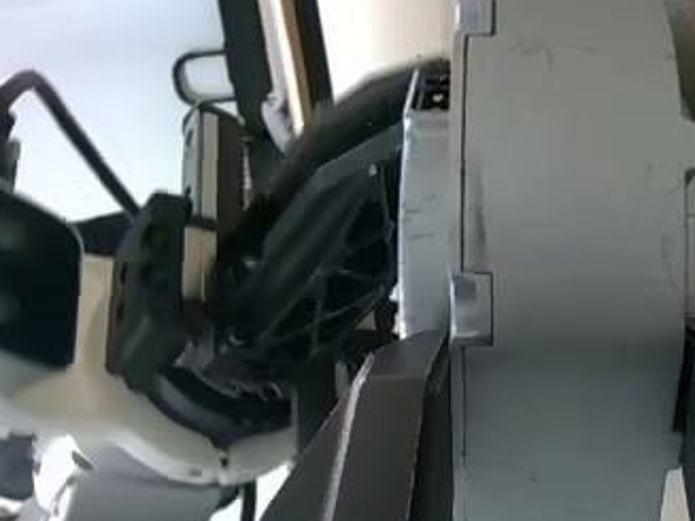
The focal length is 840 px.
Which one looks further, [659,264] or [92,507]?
[92,507]

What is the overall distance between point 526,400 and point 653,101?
1.45 inches

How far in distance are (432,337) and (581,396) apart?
0.018 metres

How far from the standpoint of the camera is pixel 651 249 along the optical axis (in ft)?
0.283

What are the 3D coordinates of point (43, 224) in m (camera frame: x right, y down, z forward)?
(-0.064, -0.008, 0.189)

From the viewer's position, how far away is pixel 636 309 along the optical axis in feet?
0.281

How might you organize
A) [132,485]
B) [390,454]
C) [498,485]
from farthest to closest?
[132,485], [498,485], [390,454]

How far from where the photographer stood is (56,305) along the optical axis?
187 mm

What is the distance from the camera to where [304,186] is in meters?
0.155

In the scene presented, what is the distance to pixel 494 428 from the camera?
0.304 feet

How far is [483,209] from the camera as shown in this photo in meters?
0.089

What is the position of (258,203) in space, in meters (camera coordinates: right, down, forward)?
(-0.017, -0.011, 0.169)

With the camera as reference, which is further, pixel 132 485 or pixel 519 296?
pixel 132 485

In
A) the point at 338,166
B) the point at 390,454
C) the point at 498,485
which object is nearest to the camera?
the point at 390,454

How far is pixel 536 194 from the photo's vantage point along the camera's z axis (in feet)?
0.292

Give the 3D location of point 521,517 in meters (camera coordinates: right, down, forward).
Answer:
(0.021, 0.031, 0.099)

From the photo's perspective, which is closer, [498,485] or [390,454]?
[390,454]

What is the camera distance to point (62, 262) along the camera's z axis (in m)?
0.189

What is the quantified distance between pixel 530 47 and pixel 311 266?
0.071m

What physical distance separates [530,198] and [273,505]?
0.042 meters

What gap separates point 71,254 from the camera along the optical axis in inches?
7.55
